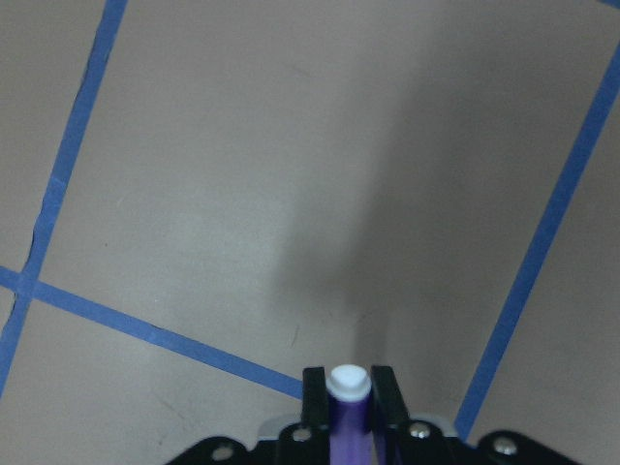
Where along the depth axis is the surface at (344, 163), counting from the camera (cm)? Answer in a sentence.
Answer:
The range from the camera to the surface at (344, 163) is 22.9 cm.
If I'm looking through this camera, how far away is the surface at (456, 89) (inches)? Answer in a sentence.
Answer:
In camera coordinates, the surface at (456, 89) has a depth of 8.8 in.
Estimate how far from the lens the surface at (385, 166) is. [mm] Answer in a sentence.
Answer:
The surface at (385, 166) sits 228 mm from the camera.
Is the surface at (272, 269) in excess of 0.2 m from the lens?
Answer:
yes
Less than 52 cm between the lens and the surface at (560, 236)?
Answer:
yes
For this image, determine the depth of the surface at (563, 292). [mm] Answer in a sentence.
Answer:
From the lens, the surface at (563, 292) is about 232 mm away.
